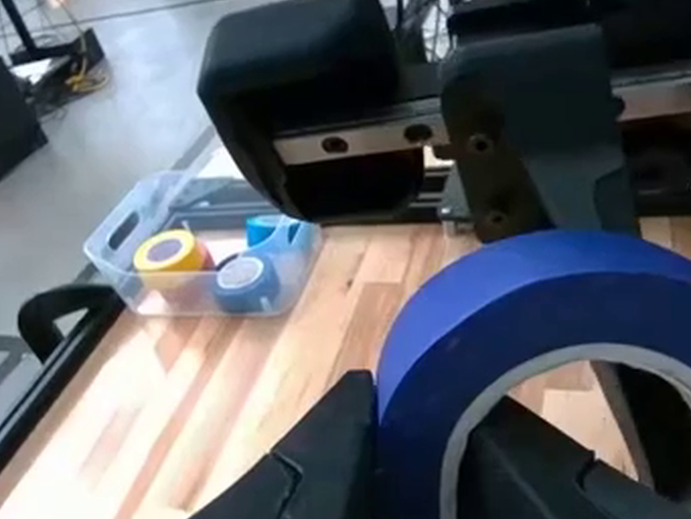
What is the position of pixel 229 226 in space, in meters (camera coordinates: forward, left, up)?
(0.714, 0.124, 0.035)

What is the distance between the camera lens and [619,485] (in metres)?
0.066

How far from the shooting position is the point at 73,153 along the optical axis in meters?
3.402

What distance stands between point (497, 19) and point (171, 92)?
3.877 metres

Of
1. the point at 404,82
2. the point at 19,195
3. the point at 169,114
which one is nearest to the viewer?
the point at 404,82

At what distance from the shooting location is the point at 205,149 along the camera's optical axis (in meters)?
3.068

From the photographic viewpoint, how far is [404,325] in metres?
0.097

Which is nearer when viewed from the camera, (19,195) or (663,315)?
(663,315)

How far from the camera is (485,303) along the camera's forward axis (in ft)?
0.270

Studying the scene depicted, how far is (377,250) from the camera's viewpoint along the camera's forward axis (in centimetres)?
62.9

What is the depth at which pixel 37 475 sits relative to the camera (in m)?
0.500

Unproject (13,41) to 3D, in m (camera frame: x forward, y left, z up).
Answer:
(4.188, 2.078, 1.357)

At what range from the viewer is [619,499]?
6.3cm

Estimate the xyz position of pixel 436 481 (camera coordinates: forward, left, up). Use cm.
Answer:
(8.6, -1.2, -3.0)

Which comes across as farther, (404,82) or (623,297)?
(404,82)

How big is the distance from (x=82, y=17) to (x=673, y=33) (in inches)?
219.56

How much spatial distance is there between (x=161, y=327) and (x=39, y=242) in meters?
2.378

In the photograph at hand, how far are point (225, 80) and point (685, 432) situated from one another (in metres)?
0.107

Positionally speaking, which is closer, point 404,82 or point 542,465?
point 542,465

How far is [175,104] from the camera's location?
11.837ft

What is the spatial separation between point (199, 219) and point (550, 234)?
0.646m

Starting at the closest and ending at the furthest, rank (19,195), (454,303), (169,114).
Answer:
(454,303), (19,195), (169,114)

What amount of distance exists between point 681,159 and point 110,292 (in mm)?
573
